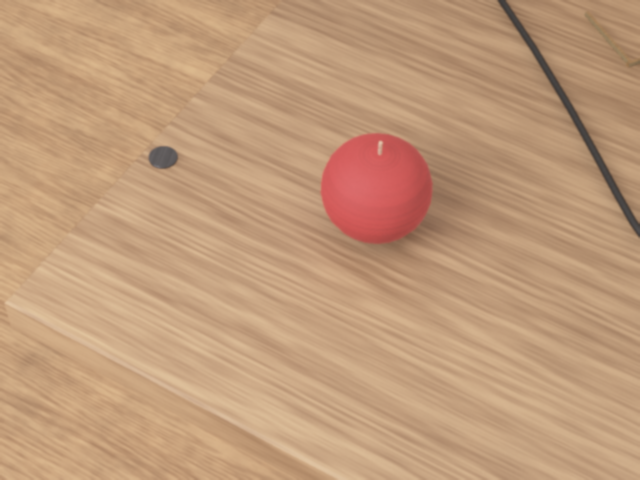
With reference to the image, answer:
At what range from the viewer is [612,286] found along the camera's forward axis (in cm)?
85.5

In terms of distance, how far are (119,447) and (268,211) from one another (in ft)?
2.290

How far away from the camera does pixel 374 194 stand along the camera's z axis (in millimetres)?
822

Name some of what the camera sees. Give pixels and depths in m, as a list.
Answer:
- coin [163,157]: 0.913 m

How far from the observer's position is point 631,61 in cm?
98.5

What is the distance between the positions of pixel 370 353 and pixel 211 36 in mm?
1208

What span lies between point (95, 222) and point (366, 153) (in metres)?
0.194

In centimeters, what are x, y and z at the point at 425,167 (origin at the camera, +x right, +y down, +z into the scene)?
(6.9, -4.7, 84.3)

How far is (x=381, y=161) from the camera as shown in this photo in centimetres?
82.7

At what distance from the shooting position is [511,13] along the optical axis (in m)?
1.013

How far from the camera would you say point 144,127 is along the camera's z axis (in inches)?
71.84

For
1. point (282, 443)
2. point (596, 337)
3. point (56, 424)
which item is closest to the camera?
point (282, 443)

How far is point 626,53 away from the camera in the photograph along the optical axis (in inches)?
39.23

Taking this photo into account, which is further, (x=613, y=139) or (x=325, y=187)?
(x=613, y=139)

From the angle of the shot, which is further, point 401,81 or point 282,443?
point 401,81

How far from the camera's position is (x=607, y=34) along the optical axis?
1.003 metres

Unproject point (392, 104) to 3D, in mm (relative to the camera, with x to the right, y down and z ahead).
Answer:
(54, -100, 955)

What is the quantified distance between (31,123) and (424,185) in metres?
1.103
